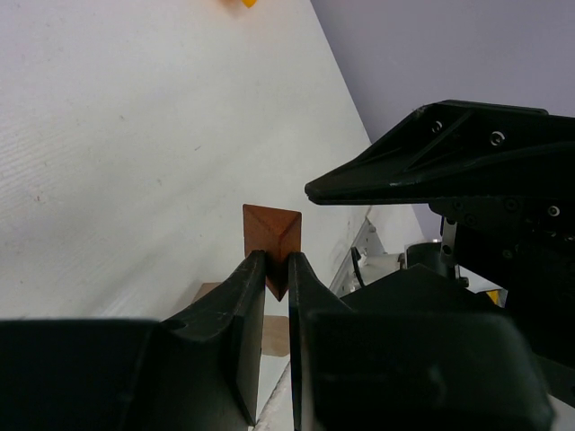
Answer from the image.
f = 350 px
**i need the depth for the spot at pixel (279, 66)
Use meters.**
0.540

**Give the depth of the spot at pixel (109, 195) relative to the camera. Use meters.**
0.306

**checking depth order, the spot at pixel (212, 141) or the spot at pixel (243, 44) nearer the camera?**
spot at pixel (212, 141)

